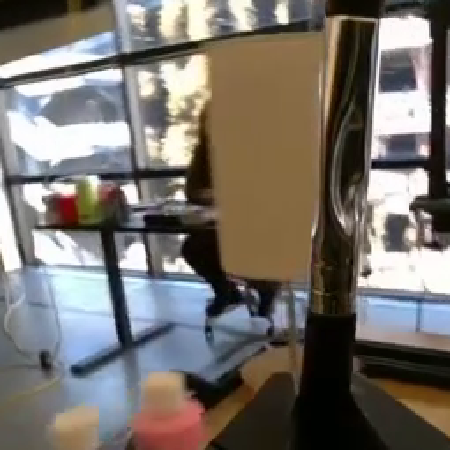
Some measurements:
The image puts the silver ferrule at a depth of 3 inches.
